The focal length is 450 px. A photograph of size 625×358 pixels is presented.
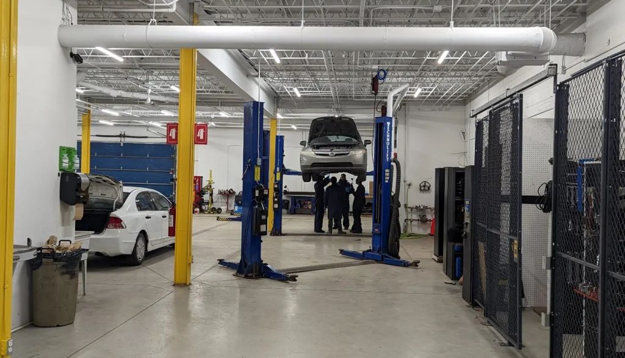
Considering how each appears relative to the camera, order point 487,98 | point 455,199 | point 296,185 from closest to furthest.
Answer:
point 455,199 < point 487,98 < point 296,185

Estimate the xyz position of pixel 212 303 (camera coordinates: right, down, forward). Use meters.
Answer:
(-1.32, 1.64, 5.95)

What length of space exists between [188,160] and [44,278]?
2547mm

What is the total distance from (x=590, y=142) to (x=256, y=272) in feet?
17.4

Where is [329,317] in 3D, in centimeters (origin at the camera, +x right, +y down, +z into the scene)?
(20, 169, 548)

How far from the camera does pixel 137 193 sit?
27.7 ft

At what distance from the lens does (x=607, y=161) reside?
2873 millimetres

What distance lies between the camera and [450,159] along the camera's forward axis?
53.8ft

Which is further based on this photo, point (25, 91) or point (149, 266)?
point (149, 266)

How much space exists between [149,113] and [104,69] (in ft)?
21.0

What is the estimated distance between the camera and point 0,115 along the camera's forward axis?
10.9 ft

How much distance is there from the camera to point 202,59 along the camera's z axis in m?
8.45

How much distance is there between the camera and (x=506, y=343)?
461cm

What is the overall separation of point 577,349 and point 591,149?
1.81 meters

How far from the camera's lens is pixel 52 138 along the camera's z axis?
532 cm

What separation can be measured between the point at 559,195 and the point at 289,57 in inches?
329

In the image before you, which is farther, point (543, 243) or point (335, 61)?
point (335, 61)

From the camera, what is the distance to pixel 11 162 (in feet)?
11.3

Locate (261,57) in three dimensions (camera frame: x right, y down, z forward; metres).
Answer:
(-1.30, -3.10, 11.53)

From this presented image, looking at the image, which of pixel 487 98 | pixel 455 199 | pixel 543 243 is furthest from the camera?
pixel 487 98

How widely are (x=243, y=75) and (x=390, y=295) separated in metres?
7.44

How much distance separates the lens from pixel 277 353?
4.29m
